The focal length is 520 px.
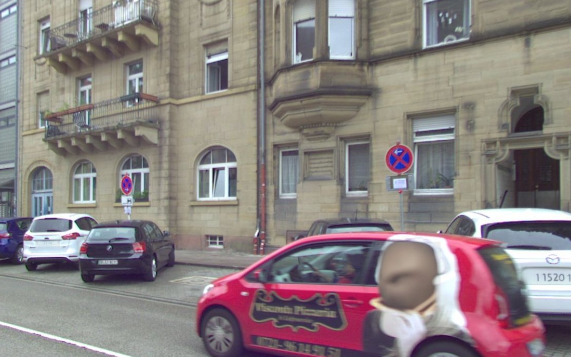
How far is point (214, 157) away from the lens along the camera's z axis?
18.3 meters

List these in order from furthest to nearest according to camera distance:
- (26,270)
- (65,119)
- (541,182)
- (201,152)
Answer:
1. (65,119)
2. (201,152)
3. (541,182)
4. (26,270)

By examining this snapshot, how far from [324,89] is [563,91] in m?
5.44

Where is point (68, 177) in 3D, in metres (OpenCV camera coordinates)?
(-9.66, -0.06, 22.04)

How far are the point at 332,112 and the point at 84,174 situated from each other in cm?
1275

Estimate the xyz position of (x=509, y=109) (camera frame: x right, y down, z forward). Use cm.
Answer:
(524, -158, 1339)

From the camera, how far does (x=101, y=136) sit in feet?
64.0

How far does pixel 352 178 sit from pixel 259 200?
9.87ft

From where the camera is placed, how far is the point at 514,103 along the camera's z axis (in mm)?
13347

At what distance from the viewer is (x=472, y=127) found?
13589 mm

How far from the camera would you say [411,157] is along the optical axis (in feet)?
36.6

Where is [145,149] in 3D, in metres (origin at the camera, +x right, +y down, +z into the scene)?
(-5.38, -1.08, 19.38)

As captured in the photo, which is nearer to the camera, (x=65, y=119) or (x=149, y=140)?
(x=149, y=140)

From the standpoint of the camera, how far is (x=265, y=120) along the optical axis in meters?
16.9

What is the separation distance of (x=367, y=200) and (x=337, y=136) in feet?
6.64

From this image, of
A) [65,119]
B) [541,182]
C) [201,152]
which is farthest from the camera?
[65,119]

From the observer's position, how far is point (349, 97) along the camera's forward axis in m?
14.9

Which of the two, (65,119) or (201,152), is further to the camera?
(65,119)

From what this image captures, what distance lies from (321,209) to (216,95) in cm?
557

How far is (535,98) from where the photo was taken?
13086mm

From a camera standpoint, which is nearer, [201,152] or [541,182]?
[541,182]

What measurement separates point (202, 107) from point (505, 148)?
9783 millimetres

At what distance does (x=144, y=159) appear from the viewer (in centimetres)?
1941
